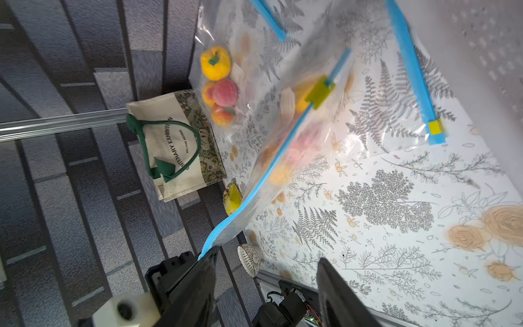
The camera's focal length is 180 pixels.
Figure out the three-component gripper-frame offset to the blue zipper strip seen at x=400, y=27. In millimeters, please. 151 millimeters right; 125 millimeters up; 185 millimeters forward.
